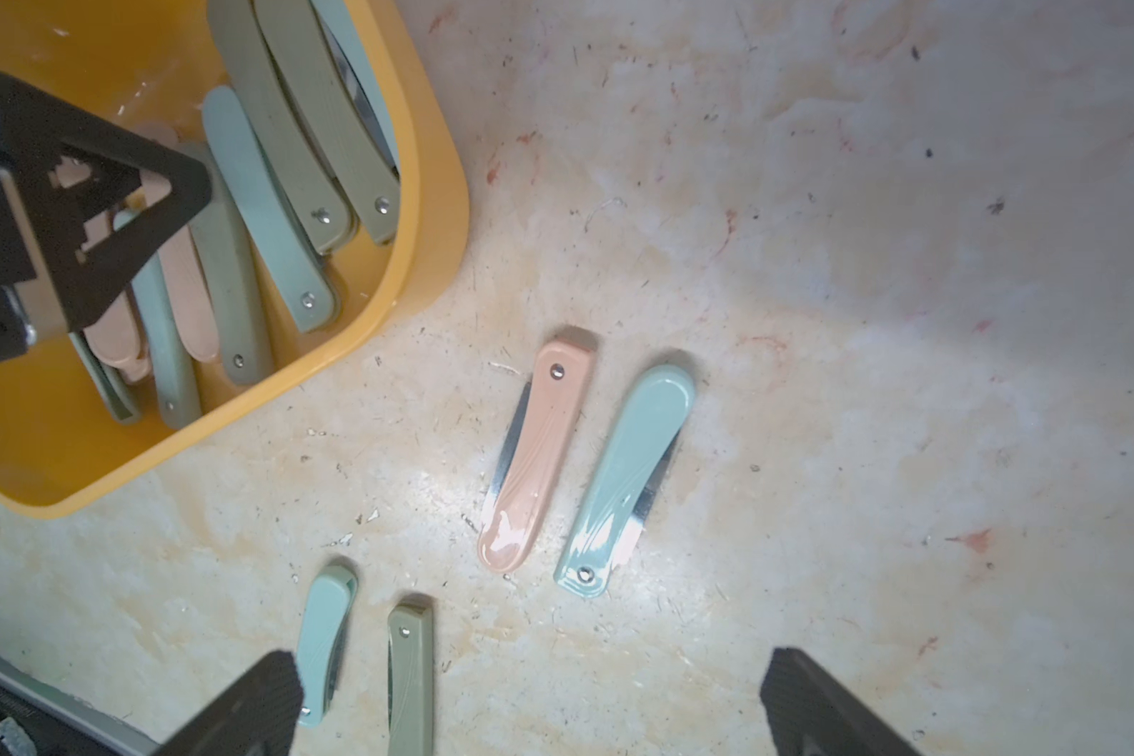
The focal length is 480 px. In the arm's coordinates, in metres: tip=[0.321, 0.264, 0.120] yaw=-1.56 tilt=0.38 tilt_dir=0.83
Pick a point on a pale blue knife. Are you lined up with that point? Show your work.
Pale blue knife: at (625, 472)
Going straight down, the gripper lands at: (610, 472)
Offset right in the picture ≈ 0.006 m
Offset up in the picture ≈ 0.000 m
Picture right, in the arm's axes = (cos(yaw), sin(yaw)) = (cos(-1.56), sin(-1.56)) = (0.011, -1.000)
Picture up, in the arm's axes = (-sin(yaw), cos(yaw)) = (1.000, 0.011)
Move = offset right × picture right + offset up × picture up = 0.006 × (0.011, -1.000) + 0.000 × (1.000, 0.011) = (0.000, -0.006) m
New position = tip + move = (0.321, 0.264) + (0.000, -0.006) = (0.321, 0.258) m
Length of the move = √(0.000² + (-0.006)²) = 0.006 m
Lined up (within 0.02 m)? 0.006 < 0.02, so yes
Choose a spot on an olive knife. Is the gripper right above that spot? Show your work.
Olive knife: at (411, 690)
Going straight down, the gripper lands at: (610, 472)
Offset right in the picture ≈ -0.094 m
Offset up in the picture ≈ -0.119 m
Picture right, in the arm's axes = (cos(yaw), sin(yaw)) = (cos(-1.56), sin(-1.56)) = (0.011, -1.000)
Picture up, in the arm's axes = (-sin(yaw), cos(yaw)) = (1.000, 0.011)
Move = offset right × picture right + offset up × picture up = -0.094 × (0.011, -1.000) + (-0.119) × (1.000, 0.011) = (-0.120, 0.093) m
New position = tip + move = (0.321, 0.264) + (-0.120, 0.093) = (0.201, 0.357) m
Length of the move = √((-0.120)² + 0.093²) = 0.152 m
Lined up (within 0.02 m)? 0.152 ≥ 0.02, so no
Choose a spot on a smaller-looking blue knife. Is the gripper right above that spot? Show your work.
Smaller-looking blue knife: at (324, 638)
Going straight down, the gripper lands at: (610, 472)
Offset right in the picture ≈ -0.141 m
Offset up in the picture ≈ -0.100 m
Picture right, in the arm's axes = (cos(yaw), sin(yaw)) = (cos(-1.56), sin(-1.56)) = (0.011, -1.000)
Picture up, in the arm's axes = (-sin(yaw), cos(yaw)) = (1.000, 0.011)
Move = offset right × picture right + offset up × picture up = -0.141 × (0.011, -1.000) + (-0.100) × (1.000, 0.011) = (-0.102, 0.140) m
New position = tip + move = (0.321, 0.264) + (-0.102, 0.140) = (0.219, 0.404) m
Length of the move = √((-0.102)² + 0.140²) = 0.173 m
Lined up (within 0.02 m)? 0.173 ≥ 0.02, so no
